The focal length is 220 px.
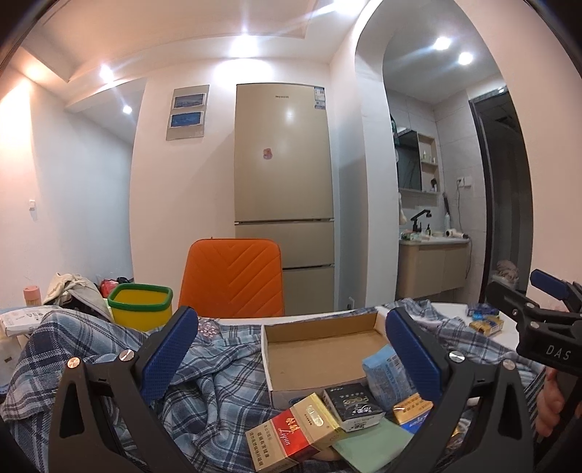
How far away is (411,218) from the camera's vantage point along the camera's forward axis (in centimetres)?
178.0

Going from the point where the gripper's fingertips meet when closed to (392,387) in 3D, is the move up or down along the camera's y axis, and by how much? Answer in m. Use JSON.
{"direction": "down", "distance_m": 0.133}

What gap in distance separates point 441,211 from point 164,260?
2554 mm

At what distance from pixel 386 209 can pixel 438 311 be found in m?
0.950

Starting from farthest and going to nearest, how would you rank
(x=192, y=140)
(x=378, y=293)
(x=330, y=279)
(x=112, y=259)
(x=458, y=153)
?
(x=112, y=259)
(x=458, y=153)
(x=192, y=140)
(x=378, y=293)
(x=330, y=279)

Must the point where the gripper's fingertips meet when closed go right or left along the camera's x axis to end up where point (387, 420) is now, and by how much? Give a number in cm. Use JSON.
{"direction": "right", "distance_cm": 10.3}

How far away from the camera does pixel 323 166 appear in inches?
45.03

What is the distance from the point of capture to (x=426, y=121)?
1.789 m

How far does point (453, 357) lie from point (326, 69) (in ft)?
7.364

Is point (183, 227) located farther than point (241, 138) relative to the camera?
Yes

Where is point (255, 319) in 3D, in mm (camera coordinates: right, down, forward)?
(-84, 184, 513)

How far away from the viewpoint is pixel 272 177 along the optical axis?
3.614 ft

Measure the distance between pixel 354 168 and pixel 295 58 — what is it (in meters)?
1.217

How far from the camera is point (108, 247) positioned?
240.4 centimetres

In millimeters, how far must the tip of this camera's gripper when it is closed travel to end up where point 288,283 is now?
1045

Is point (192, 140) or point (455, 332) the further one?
point (192, 140)

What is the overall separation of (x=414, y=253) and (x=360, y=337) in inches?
46.56

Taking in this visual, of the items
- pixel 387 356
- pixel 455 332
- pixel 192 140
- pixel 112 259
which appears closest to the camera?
pixel 387 356

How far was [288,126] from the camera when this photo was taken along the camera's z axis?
1.091 metres

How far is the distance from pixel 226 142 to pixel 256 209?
0.782 metres

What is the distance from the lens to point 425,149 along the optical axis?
69.43 inches

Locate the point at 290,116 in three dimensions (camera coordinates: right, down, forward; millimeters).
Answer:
(-1, -694, 1087)

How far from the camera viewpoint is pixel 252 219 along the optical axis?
110.3 centimetres

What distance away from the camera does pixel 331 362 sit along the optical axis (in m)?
0.323

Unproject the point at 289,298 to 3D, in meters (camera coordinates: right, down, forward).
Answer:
(-0.003, 0.294, 1.168)

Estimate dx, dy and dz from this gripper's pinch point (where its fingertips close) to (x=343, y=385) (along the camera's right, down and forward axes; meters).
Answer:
(0.064, 0.133, 0.090)
